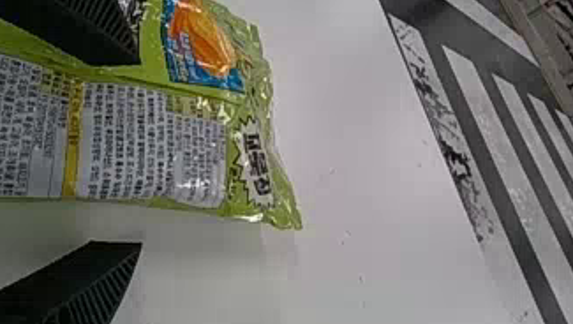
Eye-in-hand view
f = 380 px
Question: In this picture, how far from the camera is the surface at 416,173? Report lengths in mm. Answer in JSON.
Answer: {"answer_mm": 418}

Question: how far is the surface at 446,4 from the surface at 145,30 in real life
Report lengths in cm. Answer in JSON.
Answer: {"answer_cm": 432}

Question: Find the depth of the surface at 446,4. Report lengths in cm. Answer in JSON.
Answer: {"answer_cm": 387}

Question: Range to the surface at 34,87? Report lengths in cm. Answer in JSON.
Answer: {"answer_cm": 16}

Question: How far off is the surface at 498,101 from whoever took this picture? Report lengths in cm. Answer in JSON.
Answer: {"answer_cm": 349}

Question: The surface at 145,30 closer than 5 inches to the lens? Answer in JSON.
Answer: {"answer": false}

